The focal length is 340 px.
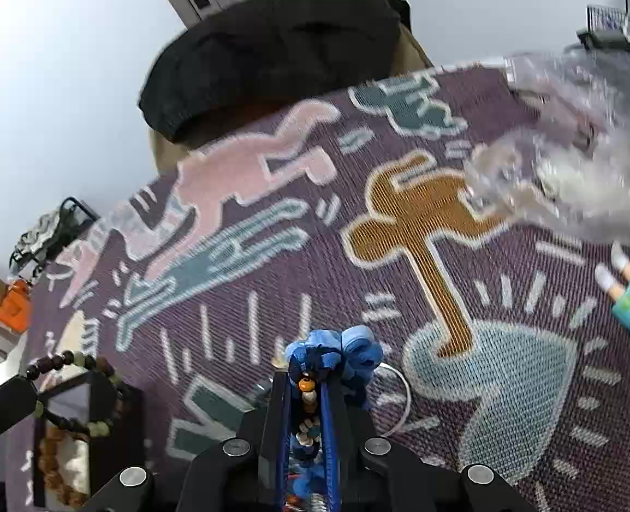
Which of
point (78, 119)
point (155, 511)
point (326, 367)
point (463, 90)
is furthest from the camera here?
point (78, 119)

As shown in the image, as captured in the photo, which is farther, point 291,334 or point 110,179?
point 110,179

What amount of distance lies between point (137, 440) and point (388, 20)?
2.080 ft

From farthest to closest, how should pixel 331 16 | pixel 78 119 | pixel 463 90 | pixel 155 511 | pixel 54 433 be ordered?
1. pixel 78 119
2. pixel 331 16
3. pixel 463 90
4. pixel 54 433
5. pixel 155 511

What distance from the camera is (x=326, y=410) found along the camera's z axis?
92 mm

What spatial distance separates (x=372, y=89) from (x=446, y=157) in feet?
0.437

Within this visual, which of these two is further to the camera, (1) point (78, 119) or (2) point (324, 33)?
(1) point (78, 119)

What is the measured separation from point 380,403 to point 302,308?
0.091 metres

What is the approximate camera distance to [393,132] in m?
0.328

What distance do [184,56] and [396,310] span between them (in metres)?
0.546

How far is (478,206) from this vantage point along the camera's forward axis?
0.800 ft

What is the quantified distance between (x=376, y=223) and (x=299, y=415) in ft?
0.617

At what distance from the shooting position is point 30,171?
1.293 m

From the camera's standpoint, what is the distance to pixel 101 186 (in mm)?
1546

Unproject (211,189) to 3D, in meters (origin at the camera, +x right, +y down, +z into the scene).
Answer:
(-0.119, -0.079, 0.376)

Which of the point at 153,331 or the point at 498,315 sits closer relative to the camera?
the point at 498,315

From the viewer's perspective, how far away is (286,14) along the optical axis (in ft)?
1.487

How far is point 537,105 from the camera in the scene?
0.291m

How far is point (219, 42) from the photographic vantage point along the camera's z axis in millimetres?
469

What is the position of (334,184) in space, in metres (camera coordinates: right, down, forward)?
(0.018, -0.067, 0.314)

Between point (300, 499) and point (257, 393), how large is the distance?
7.9cm

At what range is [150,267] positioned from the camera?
13.55 inches

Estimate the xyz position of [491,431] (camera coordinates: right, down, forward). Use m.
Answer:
(0.101, 0.094, 0.151)
